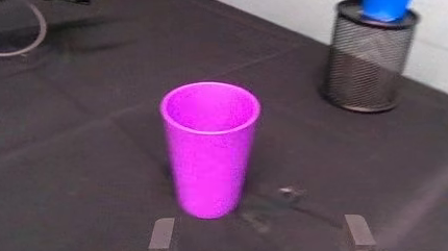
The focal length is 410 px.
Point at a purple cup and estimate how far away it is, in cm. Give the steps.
Position in the image: (210, 118)
Edges: (210, 82), (210, 218)
Size in pixels = 218 − 82 = 136 px
Real size ≈ 9.7 cm
Distance from the camera = focal length × real size ÷ size in pixels = 410 × 9.7 ÷ 136 = 29.2 cm
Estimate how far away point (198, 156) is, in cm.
25.6
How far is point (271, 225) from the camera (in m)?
0.292
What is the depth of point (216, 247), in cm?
27.3
